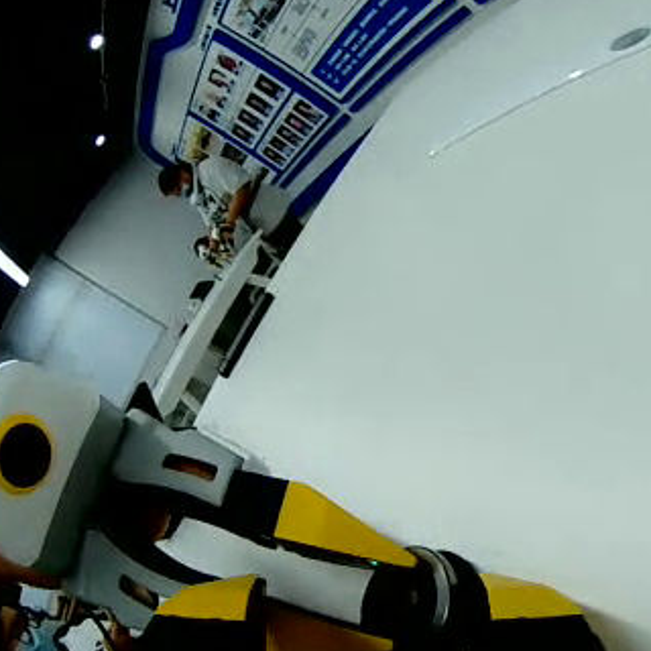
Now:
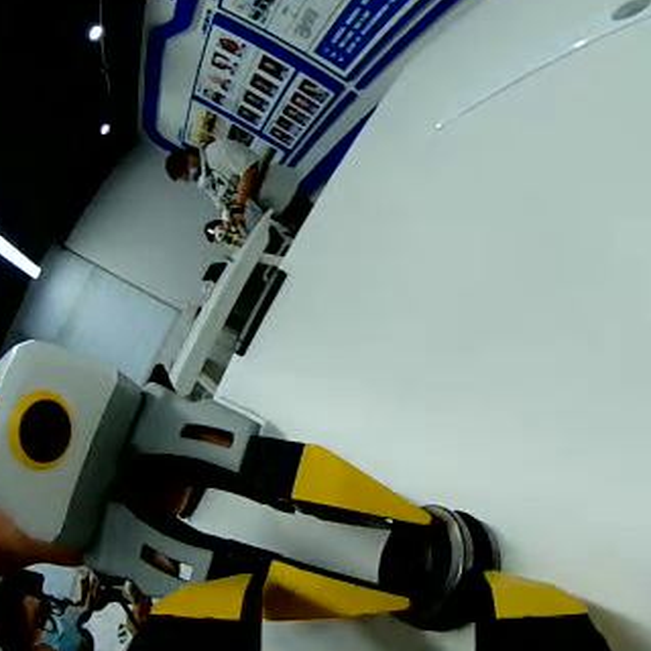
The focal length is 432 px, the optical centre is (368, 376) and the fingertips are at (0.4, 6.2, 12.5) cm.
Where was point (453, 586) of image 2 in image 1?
[439, 626]
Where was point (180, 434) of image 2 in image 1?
[162, 464]
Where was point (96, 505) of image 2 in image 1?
[75, 531]
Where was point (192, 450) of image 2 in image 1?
[173, 481]
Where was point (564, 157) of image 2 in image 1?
[559, 189]
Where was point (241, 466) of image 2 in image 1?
[223, 501]
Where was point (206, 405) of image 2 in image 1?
[189, 436]
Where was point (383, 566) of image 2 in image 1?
[366, 607]
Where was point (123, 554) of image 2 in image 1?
[101, 582]
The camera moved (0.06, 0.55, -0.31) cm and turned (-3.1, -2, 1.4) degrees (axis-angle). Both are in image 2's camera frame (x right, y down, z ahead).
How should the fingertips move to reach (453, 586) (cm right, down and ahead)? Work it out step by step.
Same point in image 1: (439, 626)
Lens distortion: too large to triangulate
Depth ≈ 11.7 cm
Right of the camera ≈ 2.6 cm
Down from the camera ≈ 6.3 cm
From the fingertips = (right, down, depth) - fingertips = (2.6, 6.3, 11.7) - (0.4, 6.2, 12.5) = (2.2, 0.1, -0.8) cm
Is that point where the fingertips would close? maybe
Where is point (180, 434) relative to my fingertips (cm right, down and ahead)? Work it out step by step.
Same point in image 1: (162, 464)
Lens distortion: too large to triangulate
Depth ≈ 15.4 cm
Right of the camera ≈ -7.2 cm
Down from the camera ≈ 2.2 cm
From the fingertips = (right, down, depth) - fingertips = (-7.2, 2.2, 15.4) - (0.4, 6.2, 12.5) = (-7.6, -4.0, 2.9) cm
Is that point where the fingertips would close? no
